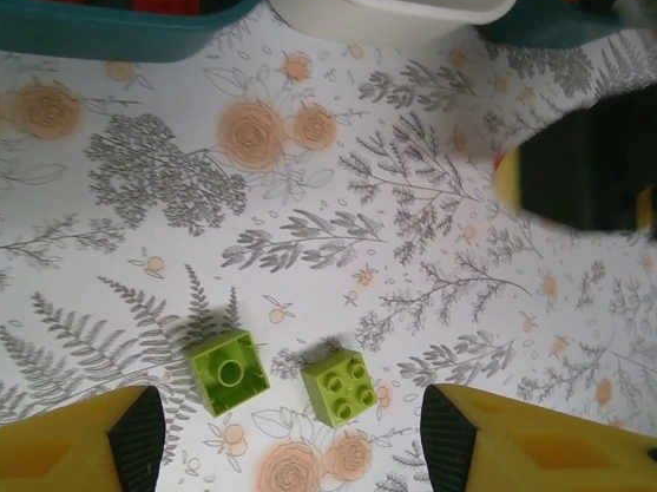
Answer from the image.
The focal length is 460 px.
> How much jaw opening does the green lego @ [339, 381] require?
Maybe 35 millimetres.
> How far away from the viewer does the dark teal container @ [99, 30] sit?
It's 186 millimetres away.
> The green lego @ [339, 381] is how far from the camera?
It's roughly 251 millimetres from the lens.
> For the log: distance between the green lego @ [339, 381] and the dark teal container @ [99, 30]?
Approximately 205 millimetres.
